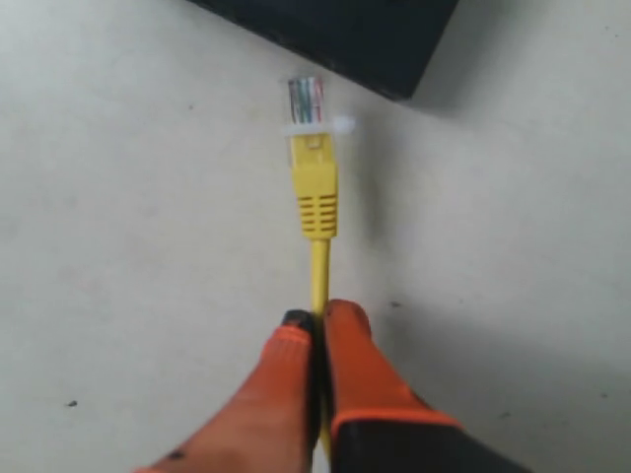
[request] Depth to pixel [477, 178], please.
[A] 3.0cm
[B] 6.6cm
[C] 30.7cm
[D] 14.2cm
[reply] D
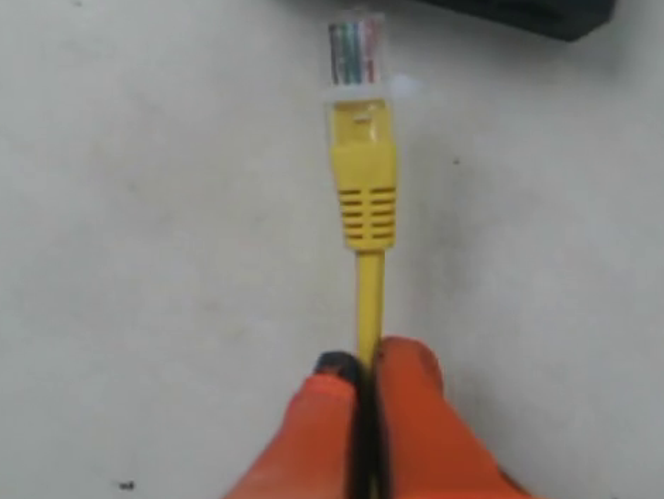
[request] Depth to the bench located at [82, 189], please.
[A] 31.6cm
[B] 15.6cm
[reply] B
